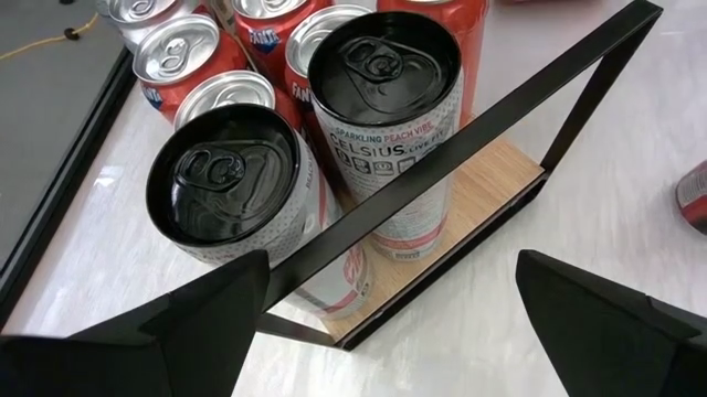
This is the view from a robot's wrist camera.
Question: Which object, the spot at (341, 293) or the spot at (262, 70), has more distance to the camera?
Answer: the spot at (262, 70)

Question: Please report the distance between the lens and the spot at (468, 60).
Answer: 220 mm

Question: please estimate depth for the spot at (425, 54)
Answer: 127 mm

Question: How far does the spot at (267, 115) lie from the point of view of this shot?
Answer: 124 mm

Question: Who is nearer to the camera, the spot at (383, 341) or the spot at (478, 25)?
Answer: the spot at (478, 25)

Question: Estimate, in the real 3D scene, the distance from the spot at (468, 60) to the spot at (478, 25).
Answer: 22 mm

